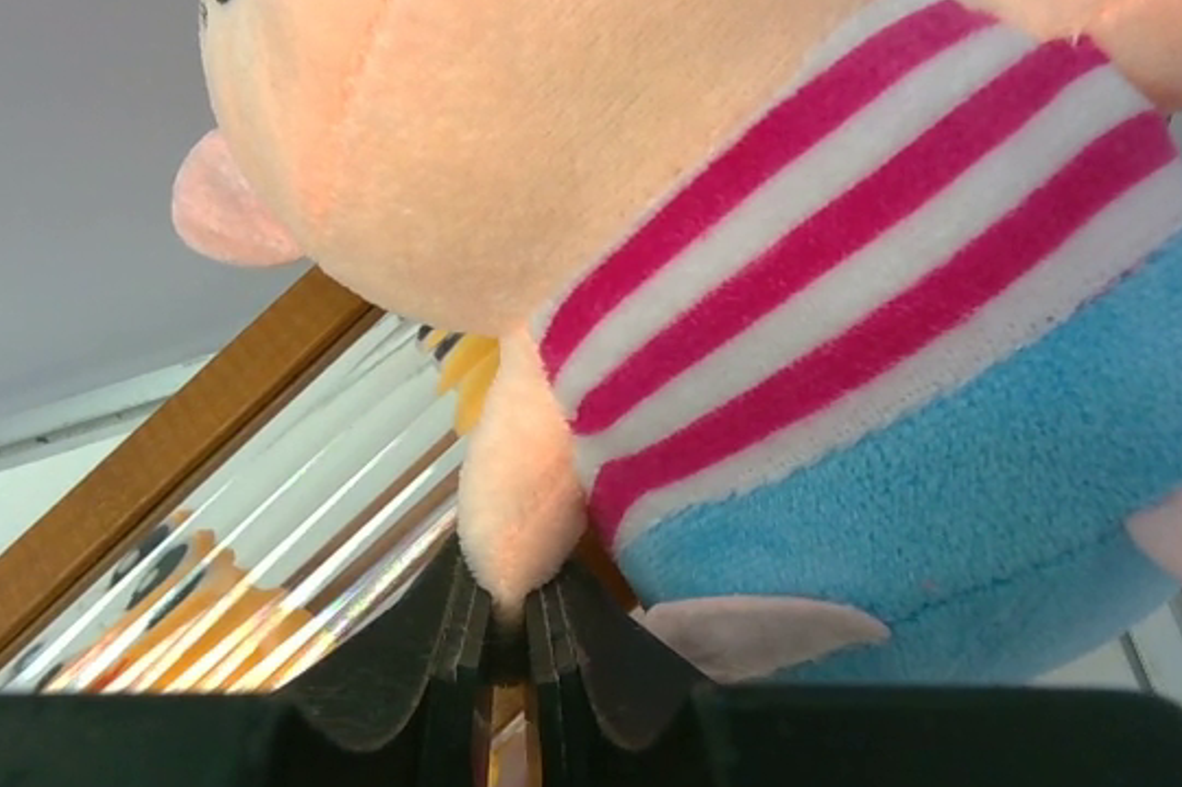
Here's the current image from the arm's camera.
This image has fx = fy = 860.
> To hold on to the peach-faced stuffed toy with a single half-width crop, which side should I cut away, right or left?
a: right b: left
b
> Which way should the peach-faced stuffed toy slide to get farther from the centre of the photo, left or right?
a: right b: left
a
